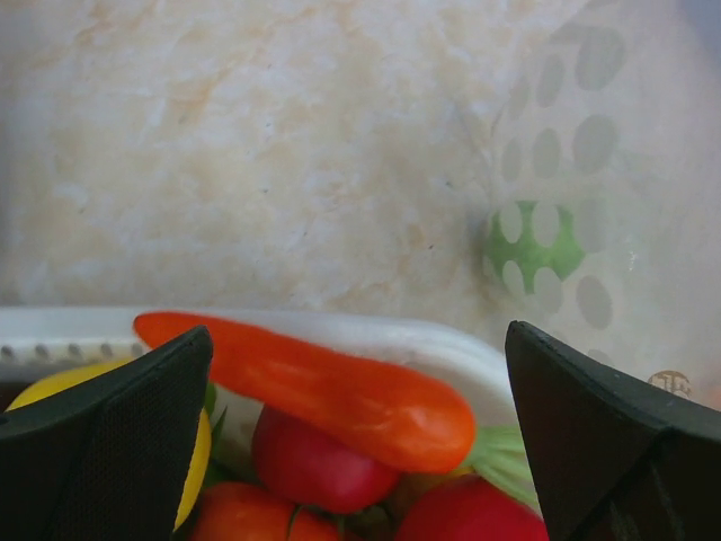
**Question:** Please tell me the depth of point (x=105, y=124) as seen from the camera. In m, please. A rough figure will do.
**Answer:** It's roughly 0.36 m from the lens.

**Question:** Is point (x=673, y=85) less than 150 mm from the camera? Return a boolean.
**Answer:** False

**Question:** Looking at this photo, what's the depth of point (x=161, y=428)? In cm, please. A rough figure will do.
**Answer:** Depth: 11 cm.

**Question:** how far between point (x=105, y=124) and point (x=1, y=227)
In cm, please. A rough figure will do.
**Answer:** They're about 10 cm apart.

